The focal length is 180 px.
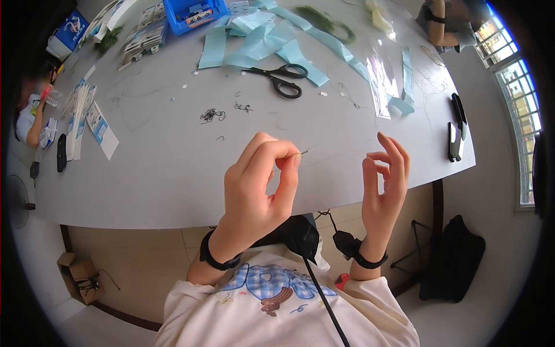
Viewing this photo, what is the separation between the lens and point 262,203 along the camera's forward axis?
14.5 cm

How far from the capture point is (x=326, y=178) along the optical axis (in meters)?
0.27

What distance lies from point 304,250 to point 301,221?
80 millimetres

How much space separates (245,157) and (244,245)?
0.343ft

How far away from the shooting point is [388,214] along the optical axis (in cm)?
17.9

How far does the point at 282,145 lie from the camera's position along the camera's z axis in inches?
5.68

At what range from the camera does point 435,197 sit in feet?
4.08

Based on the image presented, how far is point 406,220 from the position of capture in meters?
1.18

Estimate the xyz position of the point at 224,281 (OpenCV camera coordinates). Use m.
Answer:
(-0.090, 0.182, 0.251)

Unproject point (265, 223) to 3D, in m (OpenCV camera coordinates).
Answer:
(-0.011, 0.044, 0.156)

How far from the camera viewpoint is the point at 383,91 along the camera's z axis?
0.30 metres

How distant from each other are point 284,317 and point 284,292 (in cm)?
4.8

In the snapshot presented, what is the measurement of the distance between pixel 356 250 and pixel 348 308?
10.7 centimetres

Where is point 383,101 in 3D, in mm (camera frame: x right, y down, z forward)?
(220, -150, 294)

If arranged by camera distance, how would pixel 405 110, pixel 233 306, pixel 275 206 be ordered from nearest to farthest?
pixel 275 206 → pixel 233 306 → pixel 405 110

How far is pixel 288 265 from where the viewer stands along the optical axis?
0.33 meters

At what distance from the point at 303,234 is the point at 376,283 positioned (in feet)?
0.70

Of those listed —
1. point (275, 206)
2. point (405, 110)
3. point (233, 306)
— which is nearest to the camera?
point (275, 206)

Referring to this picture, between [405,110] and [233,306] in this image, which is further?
[405,110]

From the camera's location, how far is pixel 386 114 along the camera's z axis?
0.29m

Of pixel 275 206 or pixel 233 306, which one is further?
pixel 233 306

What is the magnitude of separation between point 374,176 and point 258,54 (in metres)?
0.28
